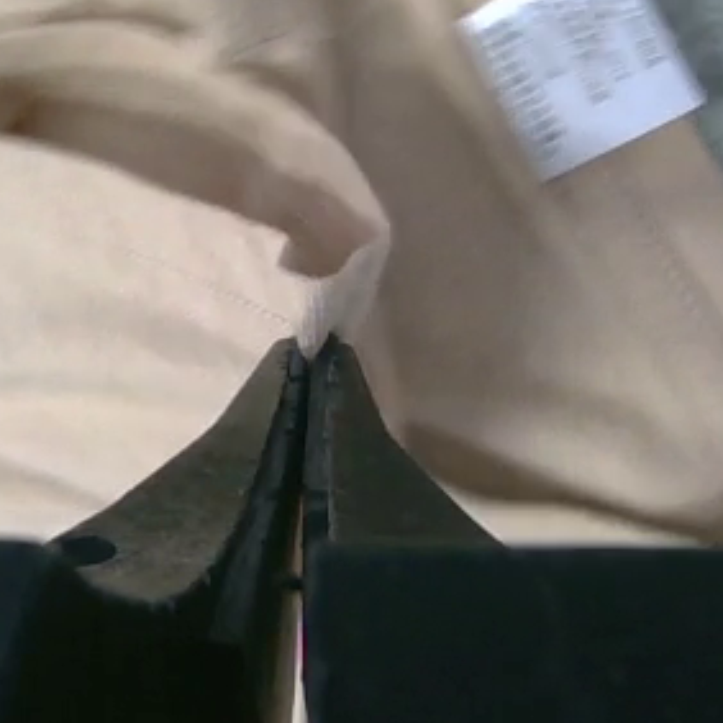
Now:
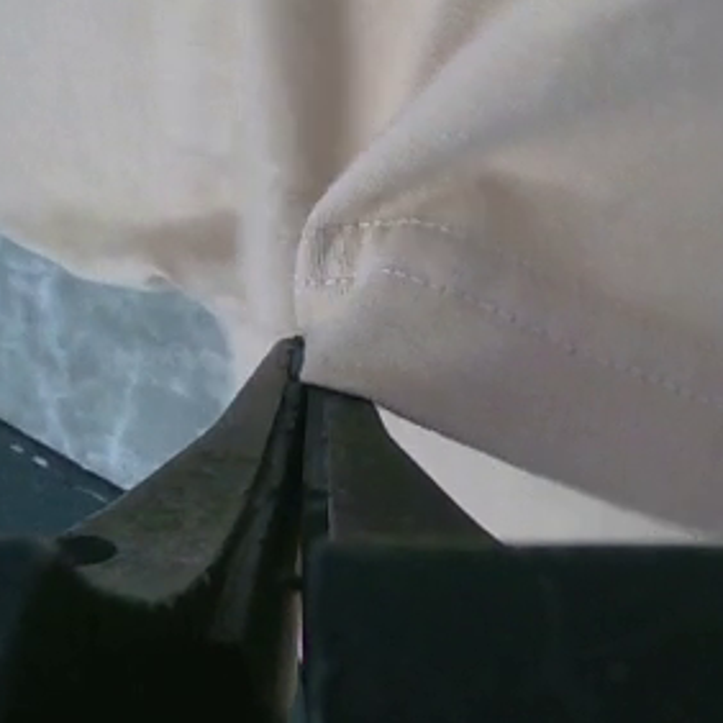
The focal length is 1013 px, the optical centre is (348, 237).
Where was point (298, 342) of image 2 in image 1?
on the gripper
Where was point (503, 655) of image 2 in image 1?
on the gripper
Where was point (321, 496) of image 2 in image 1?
on the gripper
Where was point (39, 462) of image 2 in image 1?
out of view
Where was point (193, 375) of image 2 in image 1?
out of view
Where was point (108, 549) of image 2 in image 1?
on the gripper
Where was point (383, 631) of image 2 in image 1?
on the gripper
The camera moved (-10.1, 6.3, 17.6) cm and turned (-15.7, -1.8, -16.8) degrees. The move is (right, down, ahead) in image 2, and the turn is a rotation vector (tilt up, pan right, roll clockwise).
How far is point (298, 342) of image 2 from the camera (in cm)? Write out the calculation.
Same point in image 1: it moves with the camera, so can't triangulate
Estimated depth ~ 14.6 cm
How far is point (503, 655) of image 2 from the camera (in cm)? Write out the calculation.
Same point in image 1: it moves with the camera, so can't triangulate
Estimated depth ~ 3.2 cm
